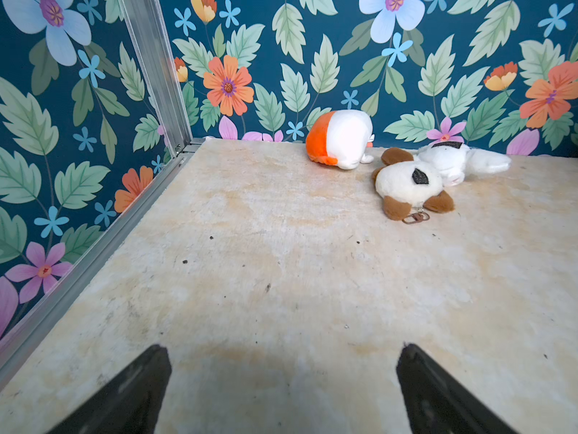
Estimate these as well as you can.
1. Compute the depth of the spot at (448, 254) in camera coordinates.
I'd say 9.4 in.
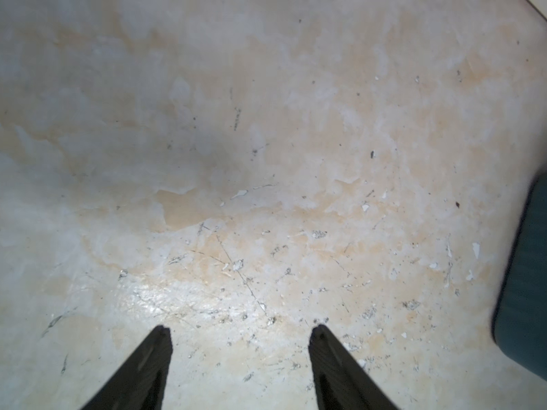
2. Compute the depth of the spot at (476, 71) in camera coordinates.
I'd say 10.1 in.
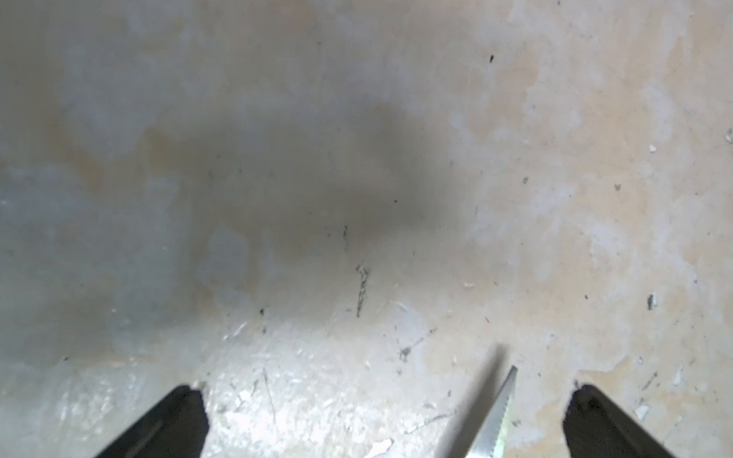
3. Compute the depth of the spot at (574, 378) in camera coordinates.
I'd say 6.3 in.
